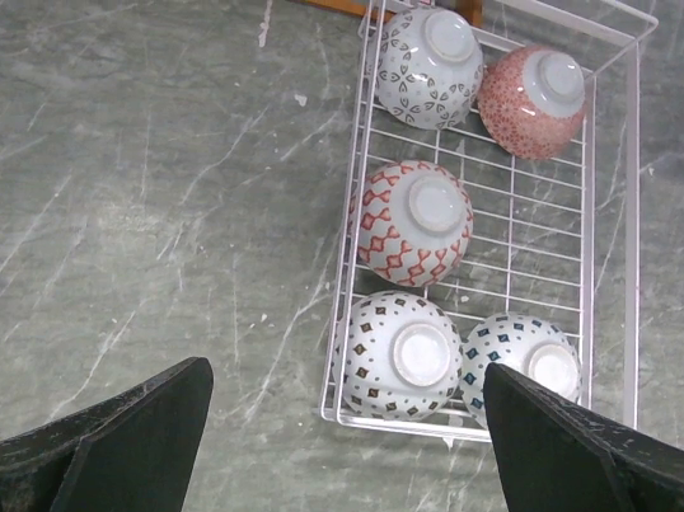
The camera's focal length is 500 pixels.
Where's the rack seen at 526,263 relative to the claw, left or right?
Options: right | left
right

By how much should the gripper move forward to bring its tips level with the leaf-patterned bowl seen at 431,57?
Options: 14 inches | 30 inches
14 inches

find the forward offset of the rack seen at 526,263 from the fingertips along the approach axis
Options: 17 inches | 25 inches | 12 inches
12 inches

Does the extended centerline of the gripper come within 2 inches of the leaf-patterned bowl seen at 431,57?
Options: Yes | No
No

